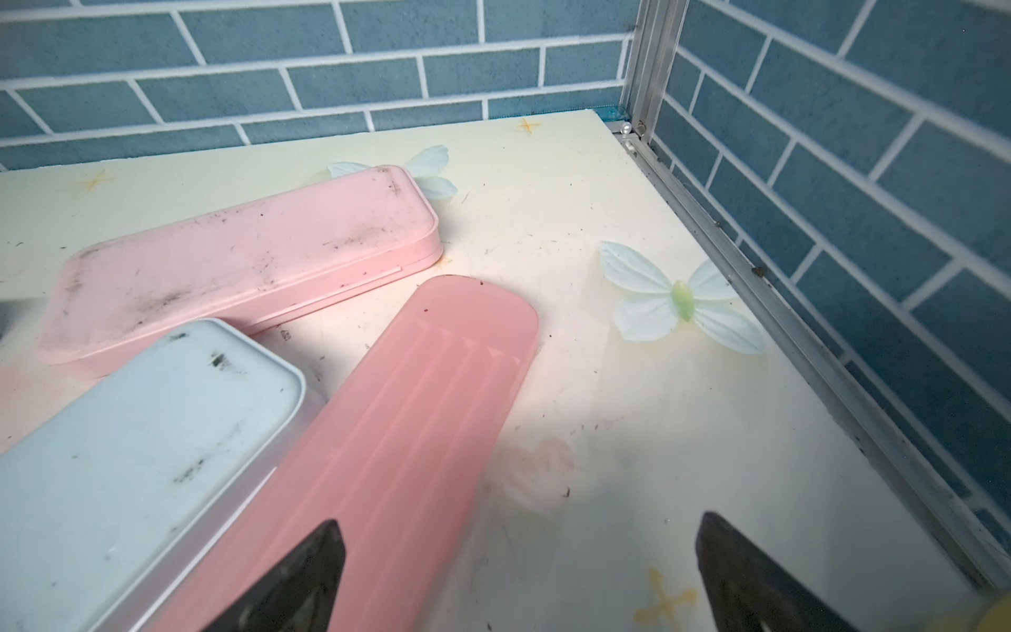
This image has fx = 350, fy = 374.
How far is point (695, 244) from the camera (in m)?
0.257
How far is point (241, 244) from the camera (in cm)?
20.5
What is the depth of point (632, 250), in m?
0.253
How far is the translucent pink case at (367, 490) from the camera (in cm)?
14.7
